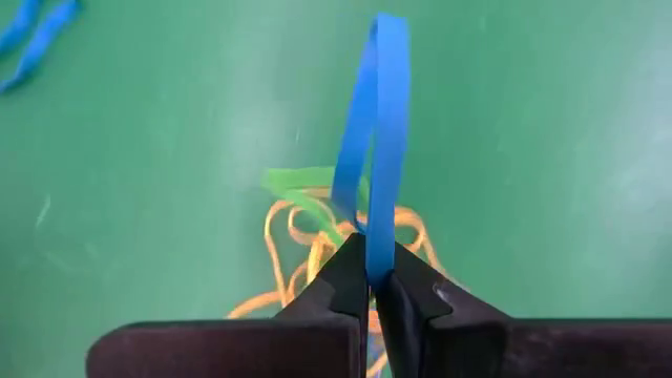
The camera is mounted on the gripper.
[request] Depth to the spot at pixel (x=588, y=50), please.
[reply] 207 mm
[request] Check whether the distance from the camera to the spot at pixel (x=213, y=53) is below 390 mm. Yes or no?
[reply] yes
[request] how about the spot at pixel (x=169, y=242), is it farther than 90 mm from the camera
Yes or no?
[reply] yes
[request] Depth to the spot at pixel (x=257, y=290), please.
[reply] 205 mm
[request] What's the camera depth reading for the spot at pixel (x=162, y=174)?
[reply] 196 mm
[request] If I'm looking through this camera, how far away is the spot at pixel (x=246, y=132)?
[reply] 197 mm
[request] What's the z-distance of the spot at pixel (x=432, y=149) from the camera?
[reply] 205 mm
